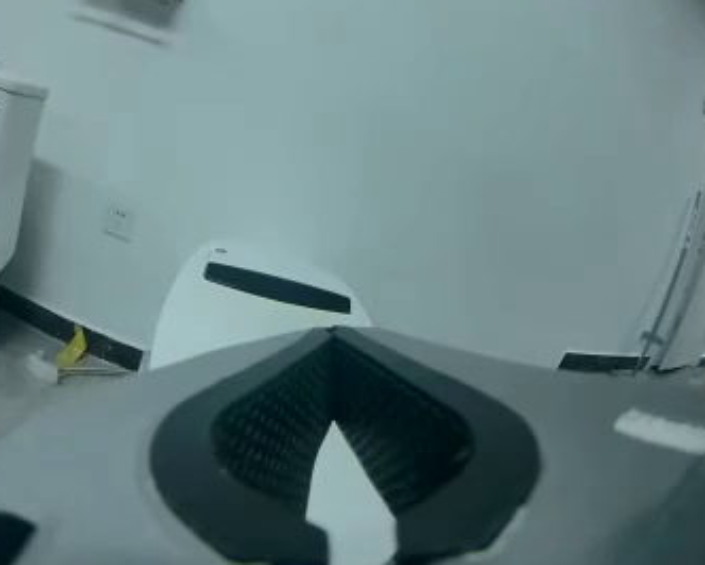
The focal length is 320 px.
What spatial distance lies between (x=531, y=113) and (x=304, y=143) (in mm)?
730

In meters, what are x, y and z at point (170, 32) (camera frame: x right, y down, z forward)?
(-0.450, -0.583, 0.546)

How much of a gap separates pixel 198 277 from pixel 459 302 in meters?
0.802

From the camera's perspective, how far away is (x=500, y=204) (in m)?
0.954

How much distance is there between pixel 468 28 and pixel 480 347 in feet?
3.450

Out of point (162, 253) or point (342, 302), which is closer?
point (342, 302)

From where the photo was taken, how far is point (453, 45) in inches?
28.30

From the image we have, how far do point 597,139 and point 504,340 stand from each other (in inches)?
32.17

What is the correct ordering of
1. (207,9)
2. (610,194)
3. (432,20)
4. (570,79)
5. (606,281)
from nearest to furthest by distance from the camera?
(207,9) → (432,20) → (570,79) → (610,194) → (606,281)

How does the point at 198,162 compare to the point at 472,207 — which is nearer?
the point at 198,162

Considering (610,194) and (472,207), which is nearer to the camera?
(472,207)

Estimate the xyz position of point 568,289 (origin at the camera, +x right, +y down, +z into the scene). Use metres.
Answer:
(0.838, 0.074, 1.192)

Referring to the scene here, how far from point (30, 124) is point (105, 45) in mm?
289

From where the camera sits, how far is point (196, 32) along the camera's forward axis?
563 millimetres

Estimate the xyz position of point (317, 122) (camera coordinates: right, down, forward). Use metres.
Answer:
(-0.085, -0.397, 0.730)

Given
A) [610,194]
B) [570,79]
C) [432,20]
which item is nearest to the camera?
[432,20]

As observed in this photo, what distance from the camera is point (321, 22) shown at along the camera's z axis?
621 millimetres

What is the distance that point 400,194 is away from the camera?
862 mm

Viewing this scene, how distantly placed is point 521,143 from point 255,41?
2.772 feet

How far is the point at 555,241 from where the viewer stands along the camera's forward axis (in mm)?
1077

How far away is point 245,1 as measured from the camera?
1.819 ft

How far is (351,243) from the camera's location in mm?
888

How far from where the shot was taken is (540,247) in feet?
3.498
